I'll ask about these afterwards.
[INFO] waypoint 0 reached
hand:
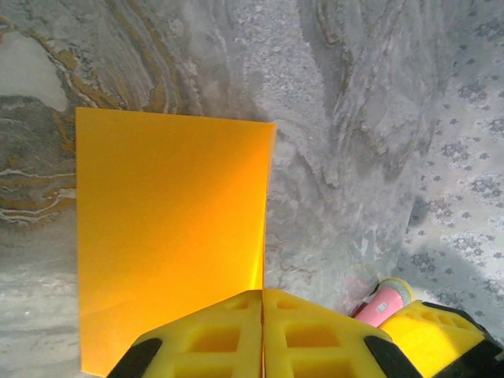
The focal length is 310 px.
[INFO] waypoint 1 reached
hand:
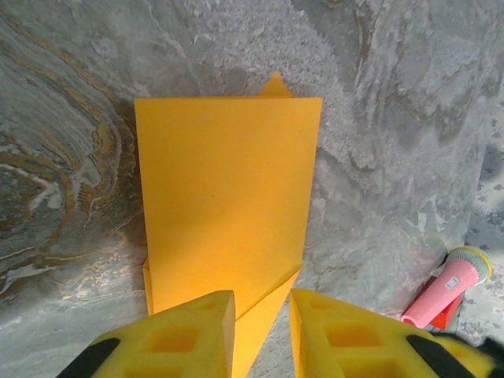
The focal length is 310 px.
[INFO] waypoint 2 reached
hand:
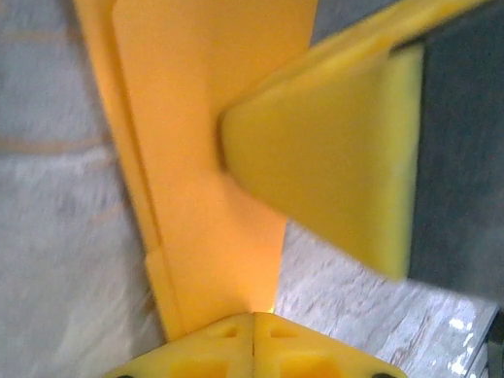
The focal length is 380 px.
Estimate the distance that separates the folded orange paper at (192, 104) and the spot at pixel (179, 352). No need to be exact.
47 mm
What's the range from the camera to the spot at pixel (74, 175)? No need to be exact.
61 mm
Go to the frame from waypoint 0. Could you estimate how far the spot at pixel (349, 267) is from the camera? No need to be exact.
352 mm
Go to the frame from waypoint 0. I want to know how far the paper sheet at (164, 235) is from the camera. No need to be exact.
129 mm
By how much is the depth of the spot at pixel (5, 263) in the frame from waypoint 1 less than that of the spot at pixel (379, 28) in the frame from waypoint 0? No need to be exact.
166 mm
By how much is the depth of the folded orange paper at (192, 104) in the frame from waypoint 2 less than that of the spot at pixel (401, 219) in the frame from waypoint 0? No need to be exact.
427 mm
